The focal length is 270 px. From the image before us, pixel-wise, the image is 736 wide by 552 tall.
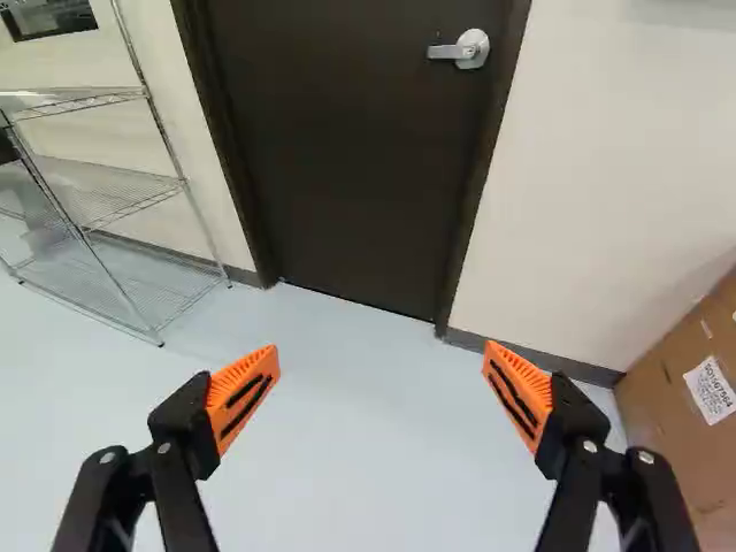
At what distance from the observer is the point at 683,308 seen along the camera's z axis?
75.7 centimetres

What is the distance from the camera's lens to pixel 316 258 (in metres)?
1.260

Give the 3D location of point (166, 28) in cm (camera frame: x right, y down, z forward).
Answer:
(-60.5, -75.1, 77.0)

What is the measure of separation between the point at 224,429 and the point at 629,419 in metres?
1.225

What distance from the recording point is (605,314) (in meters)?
0.866

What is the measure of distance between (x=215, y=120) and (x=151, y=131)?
14.25 inches

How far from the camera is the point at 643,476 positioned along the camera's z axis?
91 mm

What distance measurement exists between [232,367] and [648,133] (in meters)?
0.902

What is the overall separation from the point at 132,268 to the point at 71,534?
194.8cm

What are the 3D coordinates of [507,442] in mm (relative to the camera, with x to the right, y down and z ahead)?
(426, 500, 869)

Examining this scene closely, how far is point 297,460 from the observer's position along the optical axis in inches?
32.58

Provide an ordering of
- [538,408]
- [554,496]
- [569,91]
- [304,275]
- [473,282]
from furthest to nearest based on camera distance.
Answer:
[304,275]
[473,282]
[569,91]
[538,408]
[554,496]

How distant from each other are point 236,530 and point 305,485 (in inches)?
7.56

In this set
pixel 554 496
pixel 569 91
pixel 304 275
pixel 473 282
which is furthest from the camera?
pixel 304 275

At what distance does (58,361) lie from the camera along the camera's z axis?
1.072 meters

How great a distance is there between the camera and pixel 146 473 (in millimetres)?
100

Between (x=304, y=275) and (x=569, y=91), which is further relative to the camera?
(x=304, y=275)

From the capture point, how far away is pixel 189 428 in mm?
108

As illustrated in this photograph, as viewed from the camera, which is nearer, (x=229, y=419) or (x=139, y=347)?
(x=229, y=419)

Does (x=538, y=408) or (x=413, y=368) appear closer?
(x=538, y=408)

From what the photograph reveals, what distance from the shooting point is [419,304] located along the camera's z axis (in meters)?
1.224

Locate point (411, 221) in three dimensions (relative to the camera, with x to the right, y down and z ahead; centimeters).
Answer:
(12.9, -23.3, 98.3)

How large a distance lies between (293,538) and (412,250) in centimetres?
93.6
